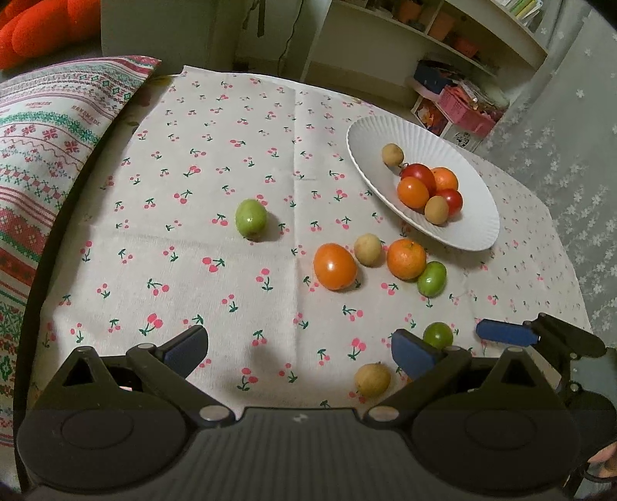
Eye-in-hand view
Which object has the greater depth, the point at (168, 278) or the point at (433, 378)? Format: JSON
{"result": "point at (168, 278)"}
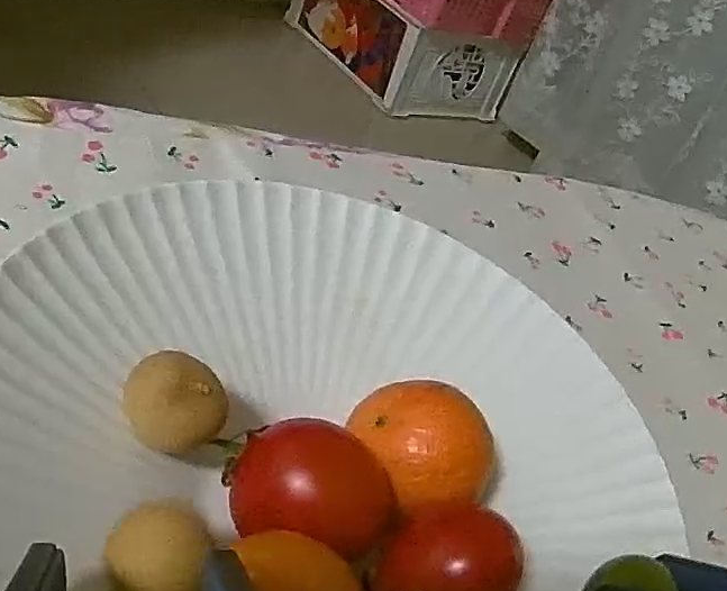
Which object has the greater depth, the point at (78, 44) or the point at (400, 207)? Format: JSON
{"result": "point at (78, 44)"}
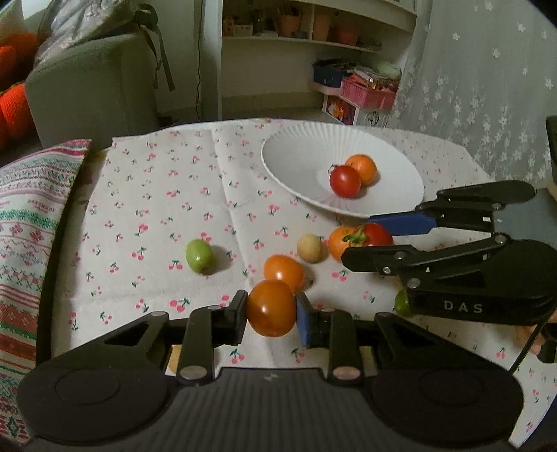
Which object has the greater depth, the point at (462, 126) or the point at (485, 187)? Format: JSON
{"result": "point at (462, 126)"}
